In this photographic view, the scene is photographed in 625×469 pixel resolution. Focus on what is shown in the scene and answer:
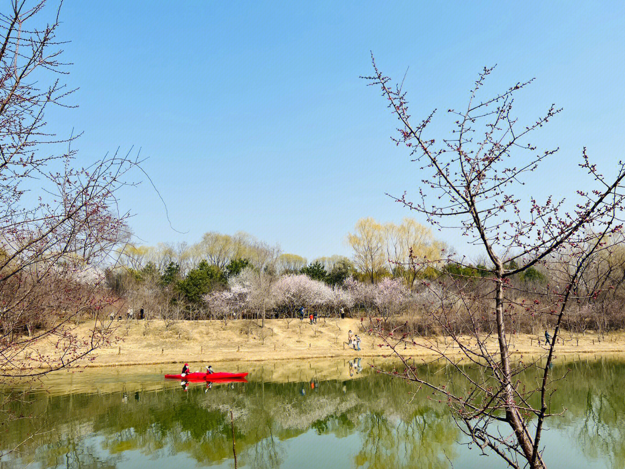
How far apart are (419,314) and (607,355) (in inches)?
546

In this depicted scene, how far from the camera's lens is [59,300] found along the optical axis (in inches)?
161

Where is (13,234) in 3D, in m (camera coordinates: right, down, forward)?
(-2.64, 0.00, 3.88)

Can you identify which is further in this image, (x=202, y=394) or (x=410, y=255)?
(x=202, y=394)

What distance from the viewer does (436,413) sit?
667 inches

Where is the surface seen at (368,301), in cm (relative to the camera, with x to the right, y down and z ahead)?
(572, 691, 4497)

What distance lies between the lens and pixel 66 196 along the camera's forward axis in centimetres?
387

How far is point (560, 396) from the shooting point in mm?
18594

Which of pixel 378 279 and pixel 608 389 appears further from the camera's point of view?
pixel 378 279

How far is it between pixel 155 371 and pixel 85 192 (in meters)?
24.5

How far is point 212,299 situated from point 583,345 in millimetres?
32572

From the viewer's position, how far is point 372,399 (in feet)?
62.5

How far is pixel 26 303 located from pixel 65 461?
9.64 metres

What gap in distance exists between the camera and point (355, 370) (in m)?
26.5

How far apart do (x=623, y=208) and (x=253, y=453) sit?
40.6 feet

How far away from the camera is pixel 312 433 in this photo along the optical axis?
14594 millimetres

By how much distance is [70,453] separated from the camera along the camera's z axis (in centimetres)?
1198

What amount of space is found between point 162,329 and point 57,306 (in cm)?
3522

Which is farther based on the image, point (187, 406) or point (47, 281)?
point (187, 406)

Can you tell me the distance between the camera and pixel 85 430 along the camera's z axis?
1409 cm

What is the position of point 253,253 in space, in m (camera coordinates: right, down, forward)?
(-8.39, 2.69, 62.72)

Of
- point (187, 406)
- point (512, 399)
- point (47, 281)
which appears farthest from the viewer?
point (187, 406)

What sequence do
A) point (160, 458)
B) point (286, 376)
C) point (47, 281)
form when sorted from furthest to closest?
point (286, 376) → point (160, 458) → point (47, 281)
